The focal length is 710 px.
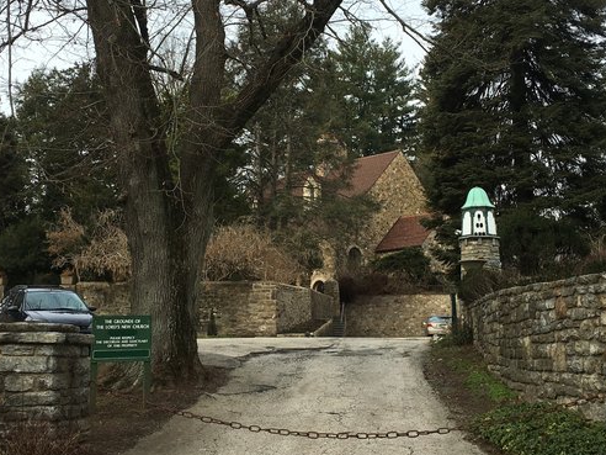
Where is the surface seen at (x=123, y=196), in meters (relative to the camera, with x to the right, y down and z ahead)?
(-2.63, -0.45, 10.33)

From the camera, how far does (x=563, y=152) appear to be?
77.4 ft

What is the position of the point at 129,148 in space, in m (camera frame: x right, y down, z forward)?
(-2.43, -1.11, 9.85)

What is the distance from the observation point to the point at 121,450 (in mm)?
7200

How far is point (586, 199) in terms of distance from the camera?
2309 cm

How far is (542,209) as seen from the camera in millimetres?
23177

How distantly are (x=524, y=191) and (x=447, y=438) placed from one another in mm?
17326

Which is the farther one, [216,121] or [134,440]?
[216,121]

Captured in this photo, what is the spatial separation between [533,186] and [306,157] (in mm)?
11938

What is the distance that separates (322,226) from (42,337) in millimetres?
27518

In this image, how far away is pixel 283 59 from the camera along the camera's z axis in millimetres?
10078

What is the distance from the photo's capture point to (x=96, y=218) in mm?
27870

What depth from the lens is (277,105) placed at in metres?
15.5

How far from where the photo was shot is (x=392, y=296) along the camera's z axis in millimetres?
34522

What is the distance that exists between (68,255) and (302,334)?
9.74m

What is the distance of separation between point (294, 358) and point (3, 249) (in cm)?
2031

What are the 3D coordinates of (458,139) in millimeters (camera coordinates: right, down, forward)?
(5320, -3009, 24638)

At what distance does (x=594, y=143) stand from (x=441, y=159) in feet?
16.2

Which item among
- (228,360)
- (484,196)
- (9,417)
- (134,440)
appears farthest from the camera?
(484,196)

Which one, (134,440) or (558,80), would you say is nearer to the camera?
(134,440)

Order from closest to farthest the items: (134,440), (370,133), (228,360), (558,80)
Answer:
(134,440)
(228,360)
(558,80)
(370,133)

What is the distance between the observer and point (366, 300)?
35129 mm
